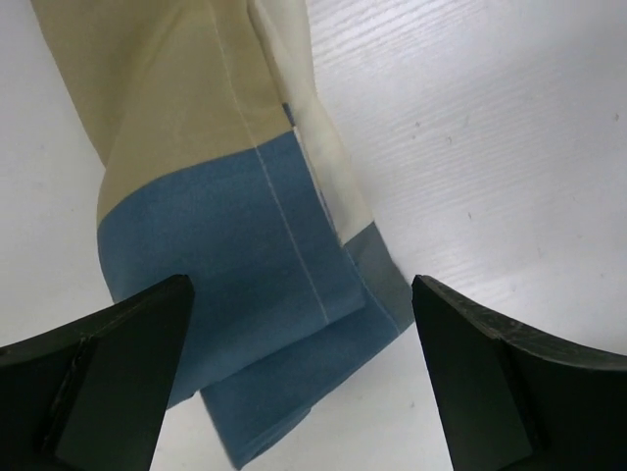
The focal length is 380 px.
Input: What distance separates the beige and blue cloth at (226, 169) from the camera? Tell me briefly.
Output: About 0.171 m from the camera.
